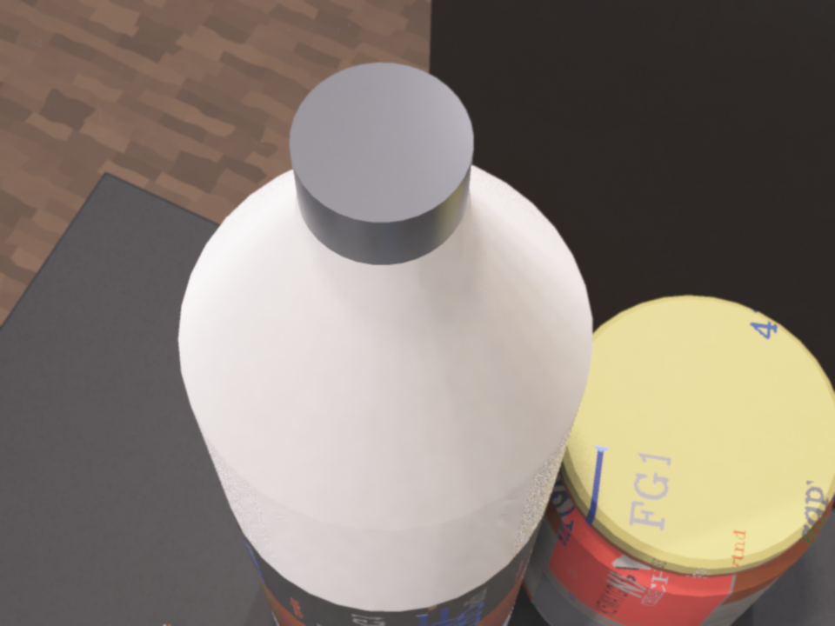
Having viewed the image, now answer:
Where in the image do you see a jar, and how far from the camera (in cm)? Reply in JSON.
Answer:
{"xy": [685, 469], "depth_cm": 39.9}

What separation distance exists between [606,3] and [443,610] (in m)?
0.60

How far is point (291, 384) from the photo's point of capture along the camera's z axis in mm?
272

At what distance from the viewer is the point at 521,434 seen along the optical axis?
28.7cm

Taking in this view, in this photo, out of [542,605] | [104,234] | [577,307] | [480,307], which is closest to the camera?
[480,307]

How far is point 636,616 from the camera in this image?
1.440 feet

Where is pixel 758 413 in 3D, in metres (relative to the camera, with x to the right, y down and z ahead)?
(0.096, 0.028, 0.406)

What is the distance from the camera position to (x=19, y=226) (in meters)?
1.57

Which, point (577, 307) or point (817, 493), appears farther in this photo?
point (817, 493)

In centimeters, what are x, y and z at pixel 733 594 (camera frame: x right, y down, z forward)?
(9.0, 8.0, 40.9)

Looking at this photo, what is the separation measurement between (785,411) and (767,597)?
13.7cm

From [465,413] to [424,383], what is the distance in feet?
0.04

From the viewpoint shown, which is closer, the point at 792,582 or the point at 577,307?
the point at 577,307

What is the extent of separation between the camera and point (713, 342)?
1.359 ft

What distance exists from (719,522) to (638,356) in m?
0.05

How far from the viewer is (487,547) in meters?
0.33

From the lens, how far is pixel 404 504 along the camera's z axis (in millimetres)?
285

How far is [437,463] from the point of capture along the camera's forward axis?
0.28 metres
